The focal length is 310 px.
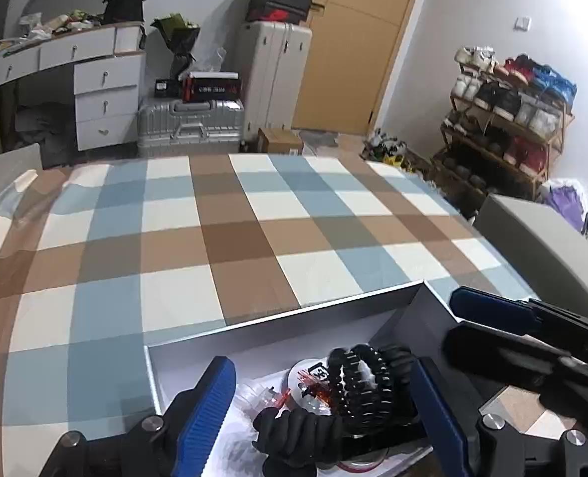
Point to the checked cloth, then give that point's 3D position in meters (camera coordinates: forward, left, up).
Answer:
(232, 244), at (0.299, 0.060, -0.005)

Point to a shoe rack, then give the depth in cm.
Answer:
(511, 127), 119.2 cm

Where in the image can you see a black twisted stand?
(297,438)

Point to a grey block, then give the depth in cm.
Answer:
(536,239), 38.4 cm

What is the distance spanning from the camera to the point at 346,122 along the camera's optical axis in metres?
2.315

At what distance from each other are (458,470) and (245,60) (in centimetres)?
175.6

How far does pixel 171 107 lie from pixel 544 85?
64.15 inches

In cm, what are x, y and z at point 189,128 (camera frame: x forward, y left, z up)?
(123.3, 45.7, 49.0)

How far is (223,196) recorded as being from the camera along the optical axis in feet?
1.215

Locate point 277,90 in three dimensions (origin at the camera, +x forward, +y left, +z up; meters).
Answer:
(1.467, 0.101, 0.772)

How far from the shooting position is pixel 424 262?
0.333 meters

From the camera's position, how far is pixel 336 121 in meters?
2.279

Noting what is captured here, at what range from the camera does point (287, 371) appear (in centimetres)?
19.1

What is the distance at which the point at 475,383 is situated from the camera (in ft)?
0.507

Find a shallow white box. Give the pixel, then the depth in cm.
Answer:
[282,318], 15.6 cm

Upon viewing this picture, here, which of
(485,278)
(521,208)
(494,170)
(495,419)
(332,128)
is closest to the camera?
(495,419)

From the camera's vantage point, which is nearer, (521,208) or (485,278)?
(485,278)

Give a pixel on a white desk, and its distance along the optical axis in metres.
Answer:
[93, 89], 1.116 metres

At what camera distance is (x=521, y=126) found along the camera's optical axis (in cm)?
107.9

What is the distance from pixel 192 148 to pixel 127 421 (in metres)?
1.294

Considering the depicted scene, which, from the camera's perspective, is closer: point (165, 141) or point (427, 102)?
point (165, 141)

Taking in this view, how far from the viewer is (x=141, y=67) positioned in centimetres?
122.5

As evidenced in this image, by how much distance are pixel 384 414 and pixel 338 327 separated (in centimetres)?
6.4
